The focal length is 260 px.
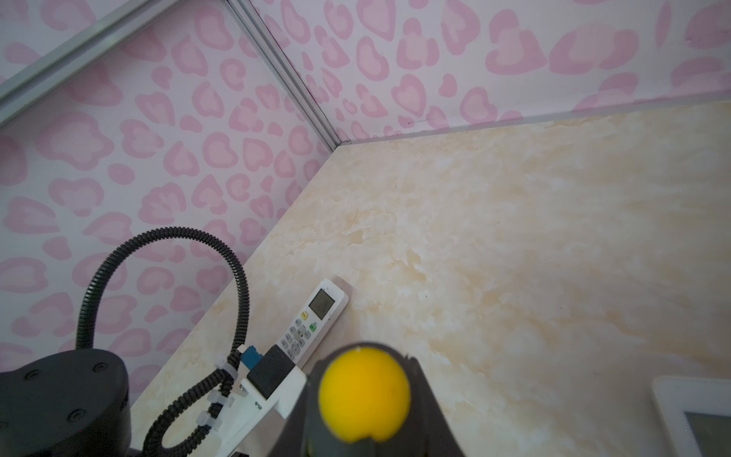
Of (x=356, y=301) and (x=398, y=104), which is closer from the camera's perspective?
(x=356, y=301)

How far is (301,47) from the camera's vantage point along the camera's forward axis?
0.54m

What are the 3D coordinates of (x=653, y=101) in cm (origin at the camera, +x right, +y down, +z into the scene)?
(31.1, -12.9, 27.4)

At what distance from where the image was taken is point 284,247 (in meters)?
0.50

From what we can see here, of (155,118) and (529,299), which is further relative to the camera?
(155,118)

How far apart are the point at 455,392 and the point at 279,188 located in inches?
22.95

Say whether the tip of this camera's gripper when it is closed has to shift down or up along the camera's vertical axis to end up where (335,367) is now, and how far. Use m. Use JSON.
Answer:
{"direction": "up", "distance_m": 0.017}

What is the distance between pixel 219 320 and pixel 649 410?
53.9cm

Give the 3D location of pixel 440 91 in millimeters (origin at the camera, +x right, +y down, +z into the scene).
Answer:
(130, -216, 428)

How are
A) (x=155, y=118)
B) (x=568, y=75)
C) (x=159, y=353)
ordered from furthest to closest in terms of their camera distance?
(x=159, y=353) > (x=155, y=118) > (x=568, y=75)

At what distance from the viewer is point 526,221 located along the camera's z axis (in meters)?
0.26

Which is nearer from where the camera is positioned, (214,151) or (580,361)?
(580,361)

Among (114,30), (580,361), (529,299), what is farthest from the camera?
(114,30)

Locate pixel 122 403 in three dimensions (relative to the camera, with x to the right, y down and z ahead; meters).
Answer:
(-0.138, 0.094, 0.146)

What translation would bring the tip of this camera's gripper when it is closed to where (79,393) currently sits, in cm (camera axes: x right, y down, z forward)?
(-15.2, 3.2, 4.3)

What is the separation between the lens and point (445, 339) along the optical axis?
0.24 metres

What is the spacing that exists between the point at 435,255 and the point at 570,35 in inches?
10.86

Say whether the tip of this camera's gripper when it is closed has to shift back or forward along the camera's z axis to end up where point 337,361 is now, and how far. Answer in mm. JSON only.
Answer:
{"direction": "back", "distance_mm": 26}

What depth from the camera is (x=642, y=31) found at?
0.25 meters

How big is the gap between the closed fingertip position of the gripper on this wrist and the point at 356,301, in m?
0.23

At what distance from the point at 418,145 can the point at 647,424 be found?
0.40 metres

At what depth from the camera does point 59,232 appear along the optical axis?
43.1cm

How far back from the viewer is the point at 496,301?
23.2 centimetres

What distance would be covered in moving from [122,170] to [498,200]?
0.63m

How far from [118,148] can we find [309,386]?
601 millimetres

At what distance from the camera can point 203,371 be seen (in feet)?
1.32

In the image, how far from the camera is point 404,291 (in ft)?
0.96
